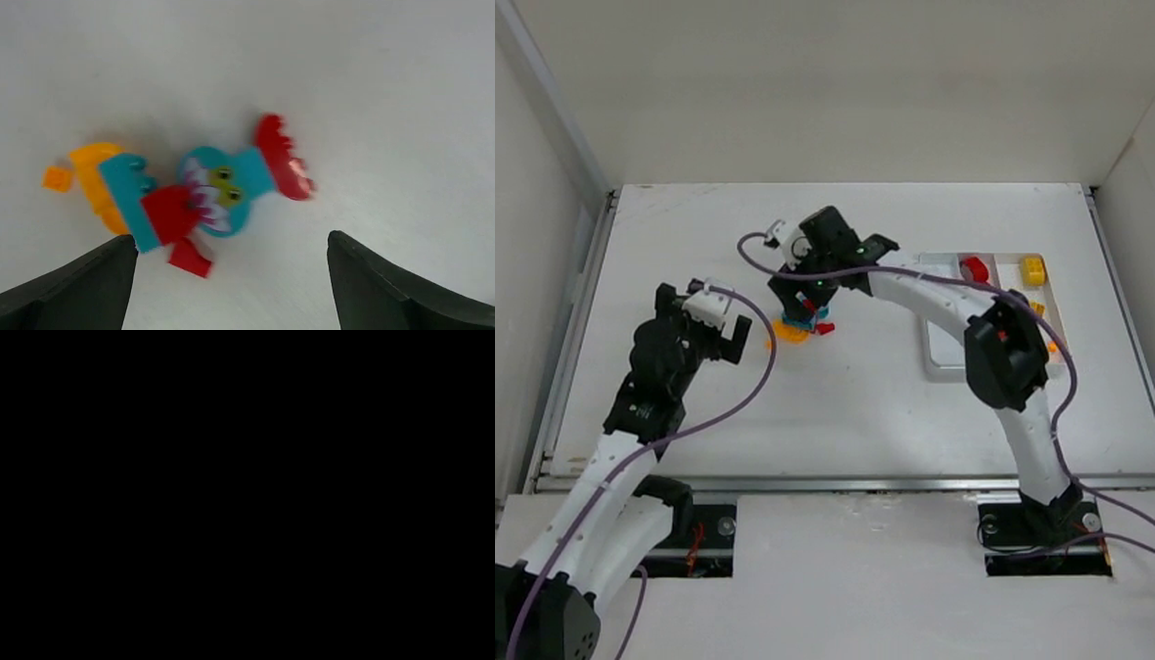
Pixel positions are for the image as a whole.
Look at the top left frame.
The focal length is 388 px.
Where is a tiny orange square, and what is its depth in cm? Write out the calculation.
Position in the image: (55, 177)
Opposite edges: (44, 175), (71, 182)
Apparent span = sqrt((71 - 44)^2 + (182 - 175)^2) = 28 px
True span: about 2.0 cm
Distance = focal length * true span / apparent span = 388 * 2.0 / 28 = 27.7 cm
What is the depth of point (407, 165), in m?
0.285
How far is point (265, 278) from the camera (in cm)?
29.2
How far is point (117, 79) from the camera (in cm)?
28.5
